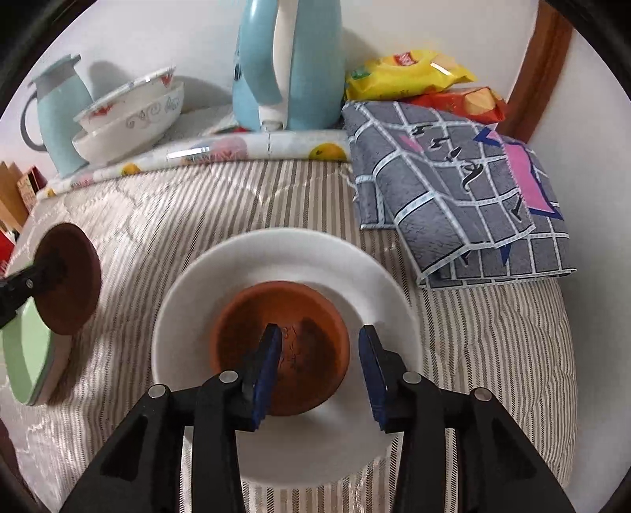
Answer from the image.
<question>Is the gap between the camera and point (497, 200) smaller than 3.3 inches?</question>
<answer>No.</answer>
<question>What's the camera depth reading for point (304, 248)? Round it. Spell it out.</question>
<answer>Five inches.</answer>
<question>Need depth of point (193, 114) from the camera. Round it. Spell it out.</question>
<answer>Thirteen inches.</answer>
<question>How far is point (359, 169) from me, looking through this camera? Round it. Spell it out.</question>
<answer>Eight inches.</answer>
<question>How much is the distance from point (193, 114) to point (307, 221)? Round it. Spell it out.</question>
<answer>Thirteen inches.</answer>
